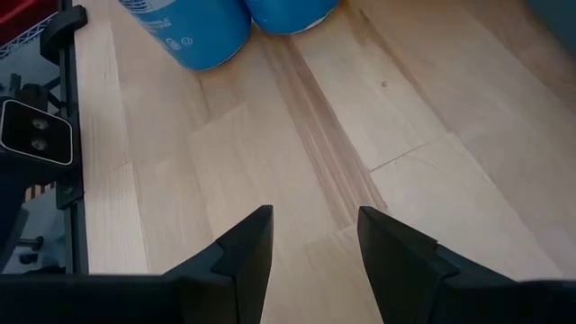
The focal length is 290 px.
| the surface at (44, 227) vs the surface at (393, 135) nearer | the surface at (393, 135) |
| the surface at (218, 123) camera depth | 192 millimeters |
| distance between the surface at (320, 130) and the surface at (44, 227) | 1386 millimeters |
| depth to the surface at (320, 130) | 168 millimeters |
